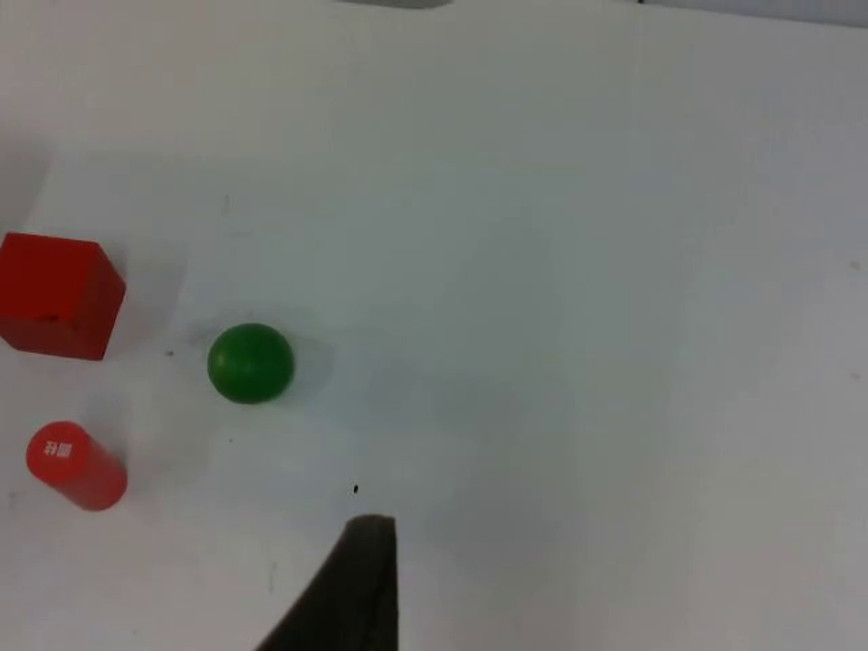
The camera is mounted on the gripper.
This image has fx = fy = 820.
How wide is the green ball @ x=251, y=361, for grasping purposes (cm)? Format: JSON

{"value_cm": 4.4}

How much distance separates the camera from the green ball @ x=251, y=361 (cm)? Format: JSON

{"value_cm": 41.8}

What depth would a depth sensor at the camera report for the red cube @ x=54, y=297 (cm)? Format: JSON

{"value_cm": 41.7}

